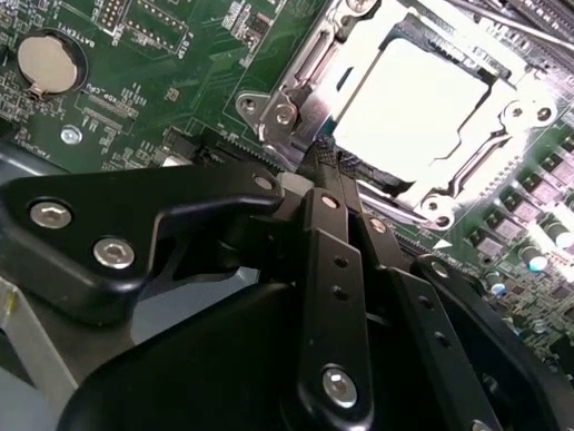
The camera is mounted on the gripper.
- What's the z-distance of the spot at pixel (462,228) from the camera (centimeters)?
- About 18.8 cm.
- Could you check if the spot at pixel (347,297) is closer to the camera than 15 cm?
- Yes.
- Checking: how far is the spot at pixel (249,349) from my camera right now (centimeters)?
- About 7.2 cm.
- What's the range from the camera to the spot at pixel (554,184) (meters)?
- About 0.174 m.
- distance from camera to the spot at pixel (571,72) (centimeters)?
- About 15.1 cm.
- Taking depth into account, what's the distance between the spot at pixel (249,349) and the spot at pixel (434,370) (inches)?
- About 1.2 in.
